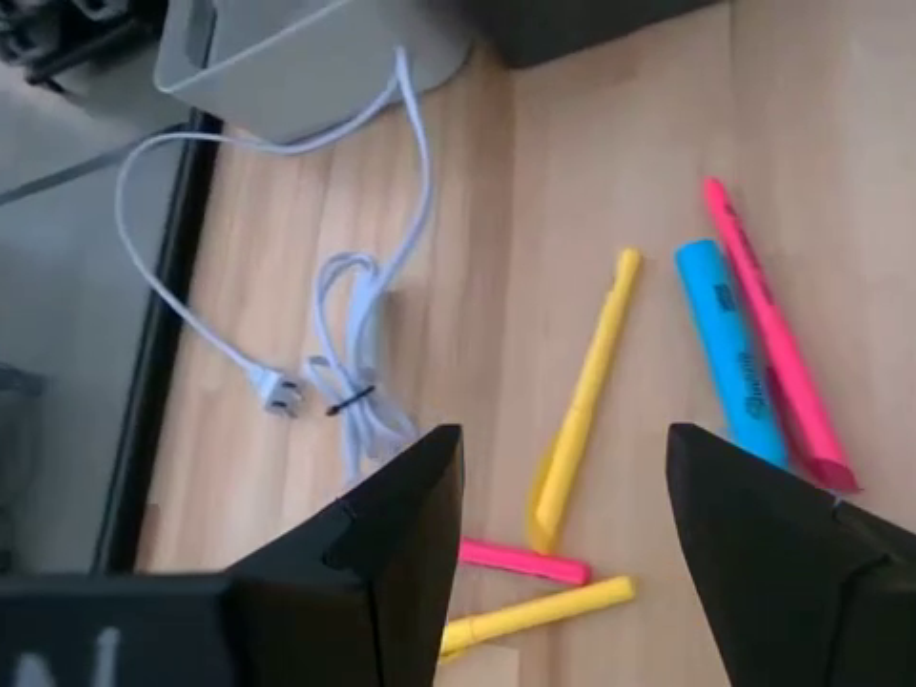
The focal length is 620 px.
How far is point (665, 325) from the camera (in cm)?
26.6
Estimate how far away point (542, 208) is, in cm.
31.3
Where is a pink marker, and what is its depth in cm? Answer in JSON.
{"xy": [829, 468], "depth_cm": 21.2}
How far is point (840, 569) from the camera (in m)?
0.060
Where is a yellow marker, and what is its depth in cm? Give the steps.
Location: (558, 466)
Edges: (534, 548), (624, 250)
Size in pixels = √((624 - 534)² + (548 - 250)²) = 311 px
Actual size ≈ 13.6 cm
Depth = focal length · actual size / size in pixels = 620 · 13.6 / 311 = 27.1 cm
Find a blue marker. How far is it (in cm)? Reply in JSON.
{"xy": [720, 317], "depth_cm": 23.7}
